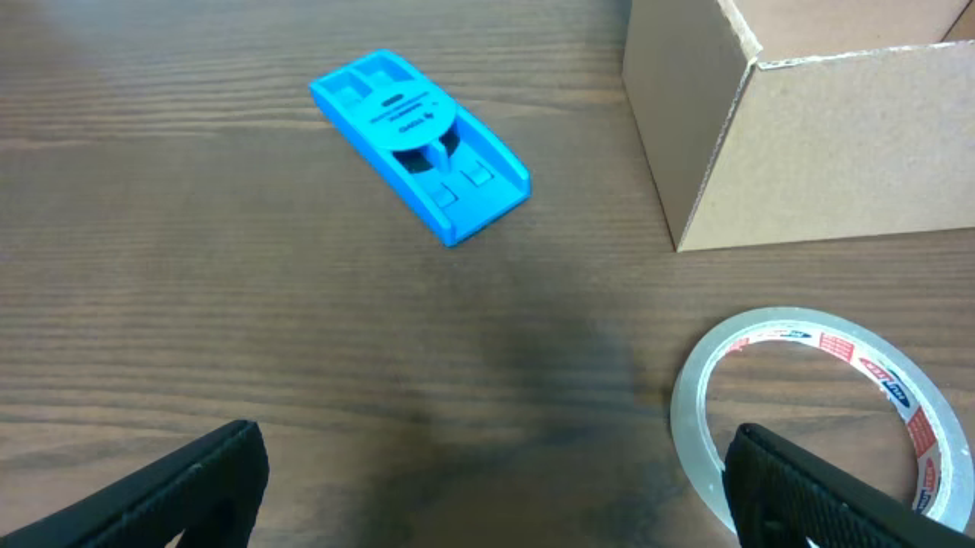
How much left-right adjustment before the fingers are lined up with the cardboard near (803,96)? Round it. Tell me briefly. Answer: Roughly 0.10 metres right.
According to the camera on the gripper, do we move up or down to point at the cardboard near (803,96)? Answer in a sentence. Answer: The answer is up.
What advance is still needed to bring the fingertips level with the cardboard near (803,96)? Round it. Answer in a sentence. Answer: It's 0.09 metres.
